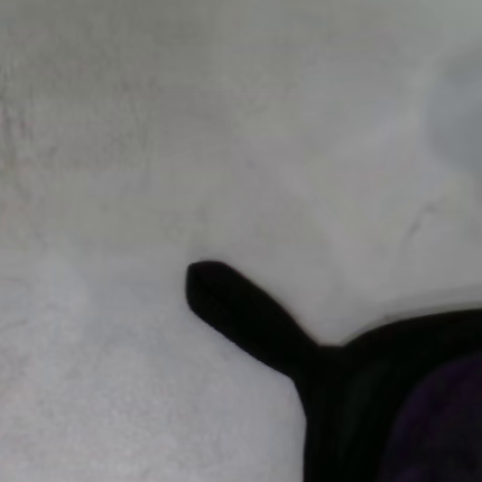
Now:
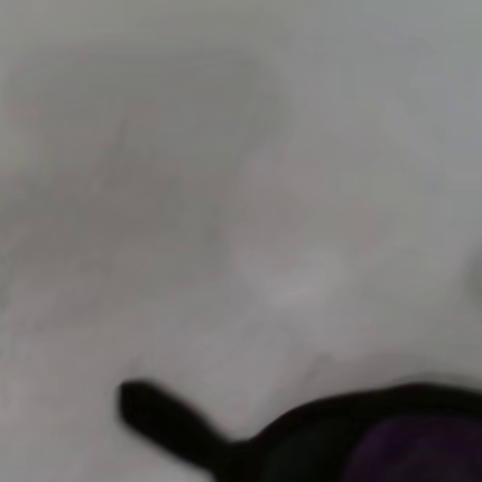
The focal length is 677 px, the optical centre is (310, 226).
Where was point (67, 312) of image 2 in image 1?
[105, 145]
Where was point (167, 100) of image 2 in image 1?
out of view
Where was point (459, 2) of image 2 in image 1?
out of view
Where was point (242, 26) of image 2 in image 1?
out of view
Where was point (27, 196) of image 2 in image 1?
out of view
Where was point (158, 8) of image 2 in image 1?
out of view
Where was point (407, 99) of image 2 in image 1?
out of view
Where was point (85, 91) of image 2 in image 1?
out of view
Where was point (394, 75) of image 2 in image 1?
out of view
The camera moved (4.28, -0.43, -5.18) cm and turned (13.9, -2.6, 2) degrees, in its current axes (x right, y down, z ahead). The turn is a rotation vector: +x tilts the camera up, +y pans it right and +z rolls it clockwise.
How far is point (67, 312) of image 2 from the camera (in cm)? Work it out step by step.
Match in image 1: (105, 145)
Lens distortion: small
Without the rotation = (105, 145) rotated by (-13.9, 2.6, -2) degrees = (138, 317)
Shift in x = 138 − 67 = 71 px
Pixels from centre = 138 − 310 = -172 px
Depth = (focal length × move right − pixels from centre × move ahead) / shift = (677 × 4.28 − (-172) × (-5.18)) / 71 = (2897.56 − 890.96) / 71 = 2006.6 / 71 = 28.3 cm
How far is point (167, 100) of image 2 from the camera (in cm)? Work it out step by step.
Match in image 1: out of view, so can't triangulate
Estimated depth ≈ 30.0 cm
